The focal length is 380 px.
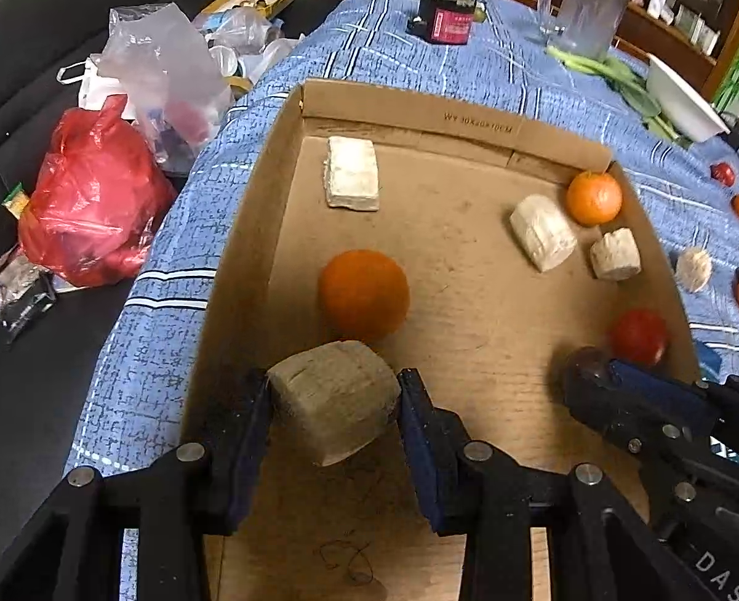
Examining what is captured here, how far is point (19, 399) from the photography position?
0.373 meters

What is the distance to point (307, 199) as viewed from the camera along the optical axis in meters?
0.176

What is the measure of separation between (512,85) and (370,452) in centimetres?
29.8

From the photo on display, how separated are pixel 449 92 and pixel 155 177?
17.79 inches

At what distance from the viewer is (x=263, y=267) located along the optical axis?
0.146 m

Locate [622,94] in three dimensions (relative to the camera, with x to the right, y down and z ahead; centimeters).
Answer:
(31.9, -24.3, 33.7)

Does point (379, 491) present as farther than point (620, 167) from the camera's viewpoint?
No

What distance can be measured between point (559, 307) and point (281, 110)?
6.46 inches

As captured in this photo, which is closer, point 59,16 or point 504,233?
point 504,233

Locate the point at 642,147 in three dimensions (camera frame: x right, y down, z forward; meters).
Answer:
(0.272, -0.142, 0.277)

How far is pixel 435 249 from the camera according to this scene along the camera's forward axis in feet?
0.580

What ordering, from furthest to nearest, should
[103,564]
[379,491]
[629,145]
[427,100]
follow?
1. [629,145]
2. [427,100]
3. [379,491]
4. [103,564]

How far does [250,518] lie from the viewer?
0.357ft

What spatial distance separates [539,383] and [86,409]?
0.195 m

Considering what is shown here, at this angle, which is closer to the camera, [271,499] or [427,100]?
[271,499]

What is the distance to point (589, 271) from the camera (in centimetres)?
18.6

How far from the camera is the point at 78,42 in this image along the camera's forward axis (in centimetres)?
49.8

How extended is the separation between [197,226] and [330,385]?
0.112 m

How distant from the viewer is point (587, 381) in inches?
4.76

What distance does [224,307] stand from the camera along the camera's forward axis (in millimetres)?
114

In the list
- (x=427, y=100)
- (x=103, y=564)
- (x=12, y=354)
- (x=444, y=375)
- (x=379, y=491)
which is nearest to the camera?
(x=103, y=564)

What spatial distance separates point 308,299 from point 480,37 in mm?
384

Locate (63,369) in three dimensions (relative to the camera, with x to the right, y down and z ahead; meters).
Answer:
(-0.446, 0.110, 0.417)
